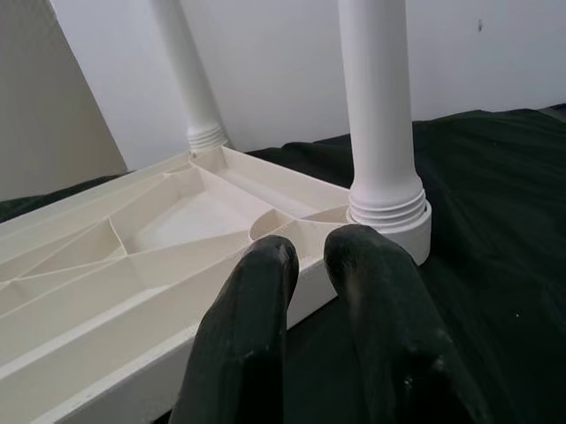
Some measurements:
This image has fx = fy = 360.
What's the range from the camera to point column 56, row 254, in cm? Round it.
Maybe 33 cm.
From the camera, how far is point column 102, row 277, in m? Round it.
That's 0.26 m.
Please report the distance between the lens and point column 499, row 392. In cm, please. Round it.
Roughly 15 cm.
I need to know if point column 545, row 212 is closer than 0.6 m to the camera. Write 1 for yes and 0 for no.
1
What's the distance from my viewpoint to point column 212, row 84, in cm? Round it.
Estimated at 51 cm.
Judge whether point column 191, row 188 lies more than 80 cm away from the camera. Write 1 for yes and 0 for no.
0
